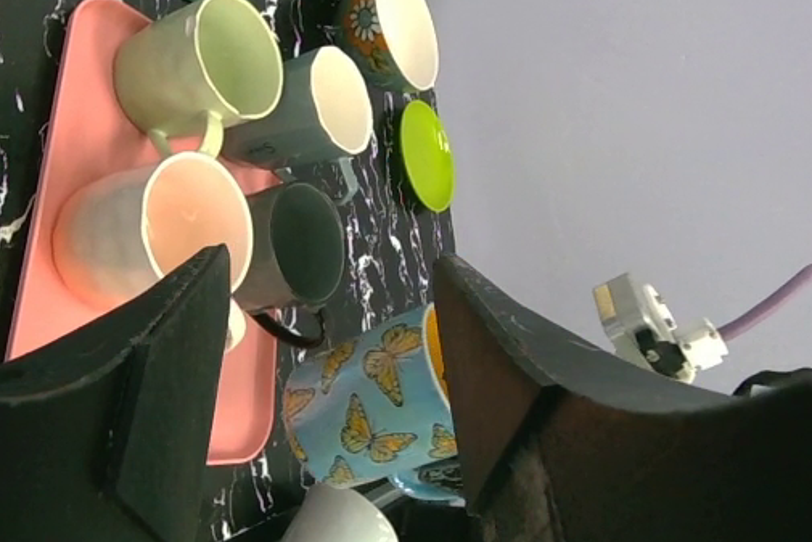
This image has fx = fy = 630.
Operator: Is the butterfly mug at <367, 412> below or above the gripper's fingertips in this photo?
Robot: below
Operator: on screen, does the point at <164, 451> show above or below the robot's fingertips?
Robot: below
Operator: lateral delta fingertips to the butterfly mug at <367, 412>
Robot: 0.015m to the right
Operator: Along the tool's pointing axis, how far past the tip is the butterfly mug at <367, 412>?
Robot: 0.048m
